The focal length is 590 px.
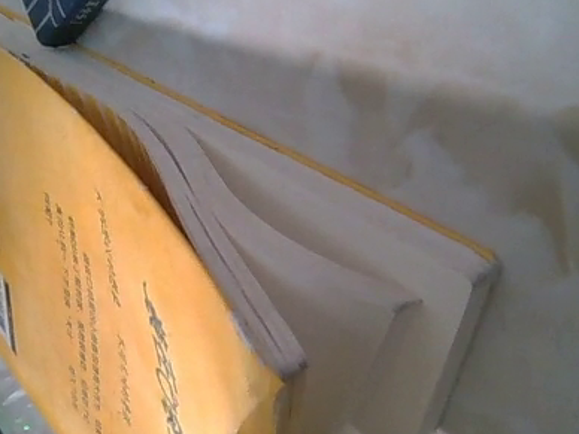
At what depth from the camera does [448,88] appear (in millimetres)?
84

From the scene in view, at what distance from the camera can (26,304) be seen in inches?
7.79

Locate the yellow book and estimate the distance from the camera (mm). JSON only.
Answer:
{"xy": [90, 293], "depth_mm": 147}

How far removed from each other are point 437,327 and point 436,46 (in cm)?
4.0

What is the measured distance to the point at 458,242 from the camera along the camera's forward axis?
0.289 feet

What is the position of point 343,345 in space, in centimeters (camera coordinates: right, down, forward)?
(0.9, 2.1, 9.5)

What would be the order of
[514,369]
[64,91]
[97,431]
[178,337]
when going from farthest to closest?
[97,431] > [64,91] > [178,337] > [514,369]

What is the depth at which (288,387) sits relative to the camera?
0.266 ft

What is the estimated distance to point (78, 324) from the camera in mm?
162

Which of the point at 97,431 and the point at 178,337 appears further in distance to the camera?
the point at 97,431

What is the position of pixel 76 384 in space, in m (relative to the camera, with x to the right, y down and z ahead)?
(-0.067, 0.053, 0.179)

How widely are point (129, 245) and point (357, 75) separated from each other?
2.29 inches

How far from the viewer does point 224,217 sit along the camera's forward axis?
105mm

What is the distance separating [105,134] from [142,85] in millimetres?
17

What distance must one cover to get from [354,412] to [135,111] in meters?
0.076

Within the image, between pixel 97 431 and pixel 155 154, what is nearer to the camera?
pixel 155 154

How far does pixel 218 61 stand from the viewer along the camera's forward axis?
118 millimetres

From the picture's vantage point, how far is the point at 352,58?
0.095 m
